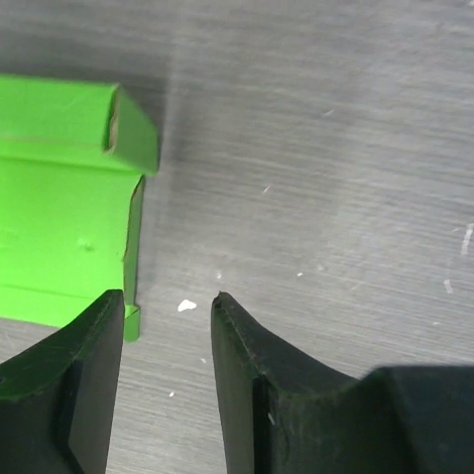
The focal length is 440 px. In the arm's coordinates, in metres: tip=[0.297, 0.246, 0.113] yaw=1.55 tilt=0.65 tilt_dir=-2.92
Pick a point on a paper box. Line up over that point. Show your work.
Paper box: pixel (45, 140)
Where the gripper would land: (199, 236)
Offset right in the picture ~ -0.047 m
Offset up in the picture ~ 0.053 m
Picture right, in the arm's axes = (cos(yaw), sin(yaw)) = (cos(1.55), sin(1.55)) = (0.021, 1.000)
Picture up, in the arm's axes = (-sin(yaw), cos(yaw)) = (-1.000, 0.021)
Move = offset right * picture right + offset up * picture up = -0.047 * (0.021, 1.000) + 0.053 * (-1.000, 0.021) = (-0.054, -0.046) m
Goal = tip + move = (0.297, 0.246) + (-0.054, -0.046) = (0.243, 0.200) m
Length of the move = sqrt((-0.054)**2 + (-0.046)**2) = 0.071 m
Lined up already (within 0.02 m)? 0.071 >= 0.02, so no
